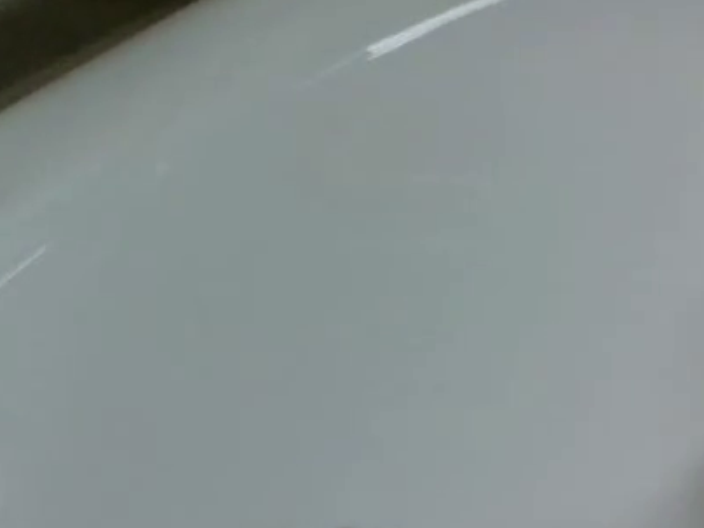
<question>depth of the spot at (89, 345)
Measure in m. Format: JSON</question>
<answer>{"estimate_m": 0.240}</answer>
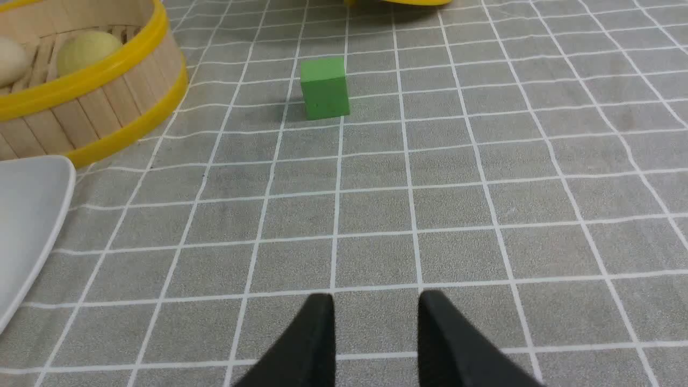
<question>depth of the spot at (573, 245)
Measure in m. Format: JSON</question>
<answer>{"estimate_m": 0.282}</answer>
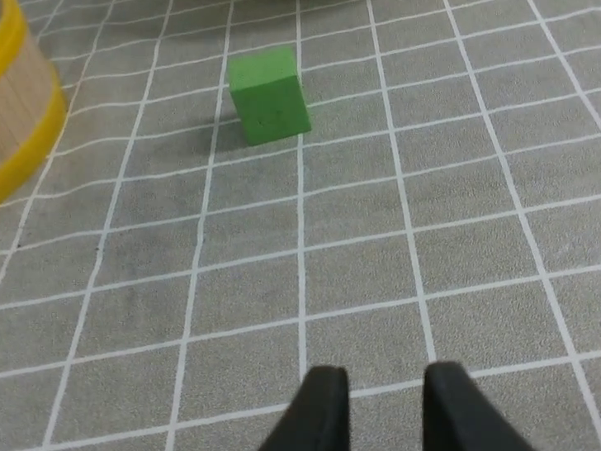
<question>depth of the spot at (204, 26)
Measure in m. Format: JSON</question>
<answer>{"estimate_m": 0.542}</answer>
